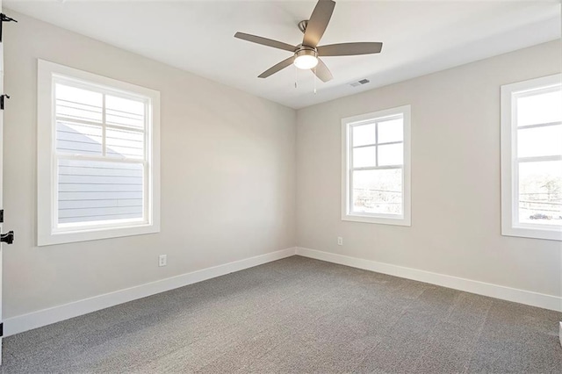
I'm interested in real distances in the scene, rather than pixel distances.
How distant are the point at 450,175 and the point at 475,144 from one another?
454mm

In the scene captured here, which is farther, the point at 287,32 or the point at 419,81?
the point at 419,81

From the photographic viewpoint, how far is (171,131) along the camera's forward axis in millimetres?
3529

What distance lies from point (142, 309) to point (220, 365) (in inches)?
53.5

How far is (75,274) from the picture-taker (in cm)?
277

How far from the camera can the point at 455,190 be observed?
354 centimetres

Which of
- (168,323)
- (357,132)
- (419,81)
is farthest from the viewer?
(357,132)

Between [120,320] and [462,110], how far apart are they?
4.47m

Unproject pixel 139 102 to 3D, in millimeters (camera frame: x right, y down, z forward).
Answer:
(-1685, -1007, 3322)

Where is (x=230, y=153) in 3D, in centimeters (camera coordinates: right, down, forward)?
(-77, -51, 425)

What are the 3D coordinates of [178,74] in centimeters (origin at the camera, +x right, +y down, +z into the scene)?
(-131, -145, 359)

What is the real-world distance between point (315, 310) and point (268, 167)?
102 inches

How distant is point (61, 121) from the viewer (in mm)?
2779

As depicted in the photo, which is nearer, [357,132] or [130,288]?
[130,288]

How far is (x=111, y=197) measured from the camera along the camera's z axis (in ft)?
10.2

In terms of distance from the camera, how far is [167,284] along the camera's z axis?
11.4ft

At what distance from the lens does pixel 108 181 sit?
3100 millimetres

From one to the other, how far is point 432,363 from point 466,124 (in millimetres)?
2758

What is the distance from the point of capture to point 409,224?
3.92 metres

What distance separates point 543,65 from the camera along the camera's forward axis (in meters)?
2.98

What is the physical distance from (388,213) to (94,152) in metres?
3.90

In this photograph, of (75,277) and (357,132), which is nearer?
(75,277)

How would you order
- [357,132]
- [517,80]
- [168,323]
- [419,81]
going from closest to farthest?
[168,323], [517,80], [419,81], [357,132]
